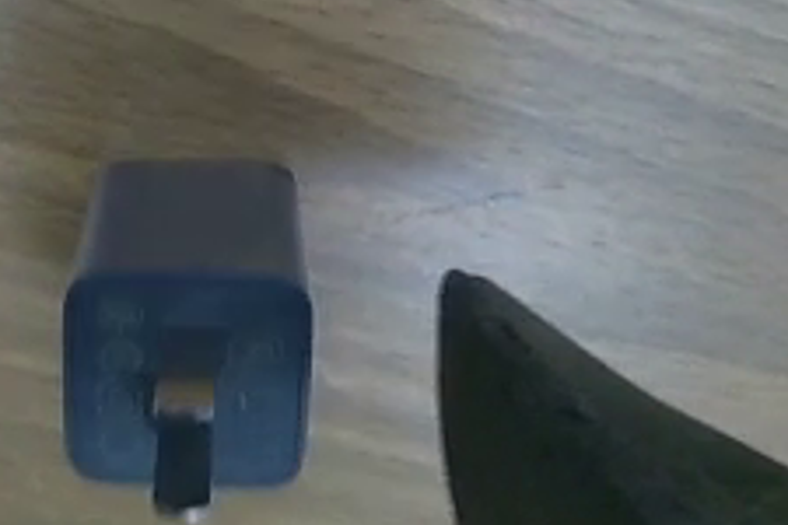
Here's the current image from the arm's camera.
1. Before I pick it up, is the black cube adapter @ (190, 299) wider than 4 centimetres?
nope
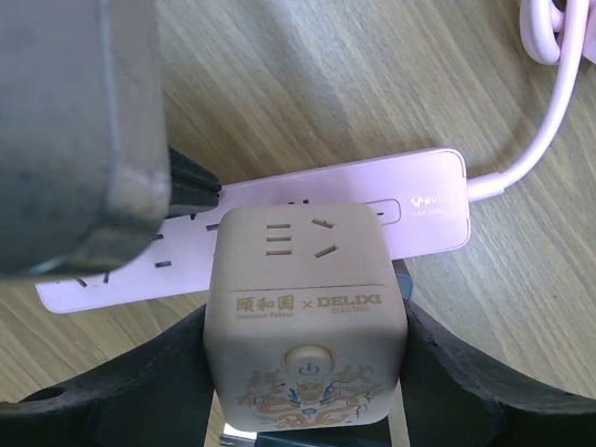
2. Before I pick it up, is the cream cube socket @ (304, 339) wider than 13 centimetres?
nope
